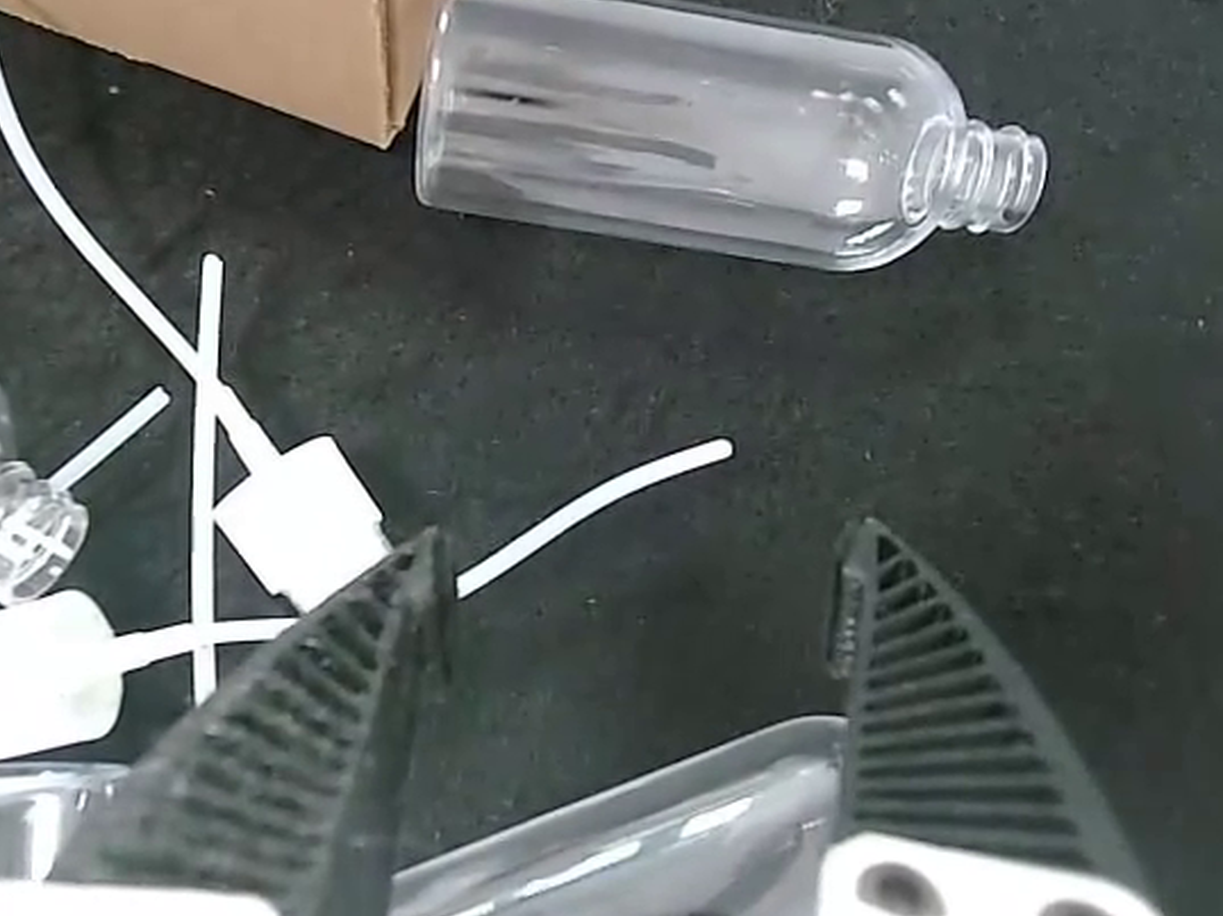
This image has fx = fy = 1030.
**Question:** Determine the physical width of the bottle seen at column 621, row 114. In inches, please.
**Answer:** 1.6

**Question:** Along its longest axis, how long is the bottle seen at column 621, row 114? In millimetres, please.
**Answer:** 111

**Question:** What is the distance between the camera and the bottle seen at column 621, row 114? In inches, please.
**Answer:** 6.8

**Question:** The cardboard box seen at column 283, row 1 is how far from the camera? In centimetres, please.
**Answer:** 16.6

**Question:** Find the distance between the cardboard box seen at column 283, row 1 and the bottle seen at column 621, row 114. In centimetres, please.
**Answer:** 5.7

